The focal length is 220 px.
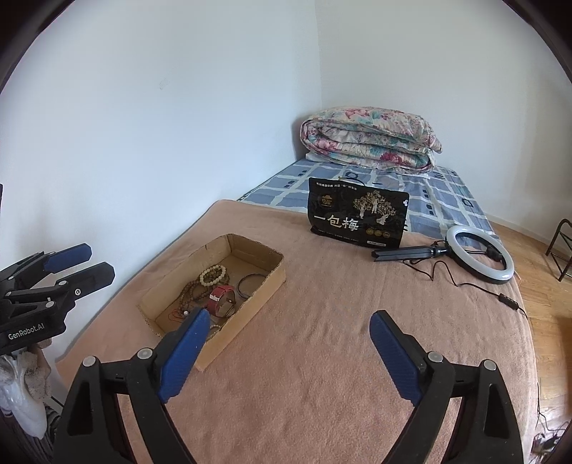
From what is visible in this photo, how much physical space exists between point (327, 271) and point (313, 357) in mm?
197

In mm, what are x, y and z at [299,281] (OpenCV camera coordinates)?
(22, 68, 444)

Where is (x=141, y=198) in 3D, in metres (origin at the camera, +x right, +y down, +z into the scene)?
(-0.373, -0.125, 0.458)

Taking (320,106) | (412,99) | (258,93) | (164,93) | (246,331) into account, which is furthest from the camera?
(320,106)

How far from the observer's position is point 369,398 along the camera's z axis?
9.61 inches

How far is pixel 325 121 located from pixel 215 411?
117.5 centimetres

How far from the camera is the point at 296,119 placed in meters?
1.08

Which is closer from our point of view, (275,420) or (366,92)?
(275,420)

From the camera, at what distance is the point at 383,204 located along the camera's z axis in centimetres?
44.4

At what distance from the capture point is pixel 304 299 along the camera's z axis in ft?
1.32

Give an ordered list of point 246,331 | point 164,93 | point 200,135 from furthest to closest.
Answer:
1. point 200,135
2. point 164,93
3. point 246,331

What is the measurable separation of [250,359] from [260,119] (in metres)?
0.87

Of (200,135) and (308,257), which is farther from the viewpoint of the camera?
(200,135)

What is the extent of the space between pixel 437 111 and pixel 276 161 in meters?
1.17

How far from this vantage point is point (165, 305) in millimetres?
382

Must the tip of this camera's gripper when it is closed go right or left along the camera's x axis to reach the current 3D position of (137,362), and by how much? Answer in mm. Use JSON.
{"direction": "left", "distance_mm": 59}

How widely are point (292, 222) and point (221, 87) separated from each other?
1.720 ft

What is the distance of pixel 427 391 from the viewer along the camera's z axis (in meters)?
0.05

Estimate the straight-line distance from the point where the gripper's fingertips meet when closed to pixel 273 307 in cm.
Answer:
27.5

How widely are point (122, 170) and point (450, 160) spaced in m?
1.77

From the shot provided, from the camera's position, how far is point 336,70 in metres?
1.14

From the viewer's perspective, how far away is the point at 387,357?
0.08m

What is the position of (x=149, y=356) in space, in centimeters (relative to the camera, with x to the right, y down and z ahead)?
(-5.5, 4.3, 6.7)

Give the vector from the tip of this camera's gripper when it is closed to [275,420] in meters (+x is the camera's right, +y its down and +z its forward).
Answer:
(-0.019, 0.198, 0.101)

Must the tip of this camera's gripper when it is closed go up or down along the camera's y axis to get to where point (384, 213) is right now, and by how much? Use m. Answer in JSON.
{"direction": "up", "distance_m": 0.114}

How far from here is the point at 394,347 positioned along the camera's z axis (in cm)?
7.7

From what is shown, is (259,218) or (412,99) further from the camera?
(412,99)
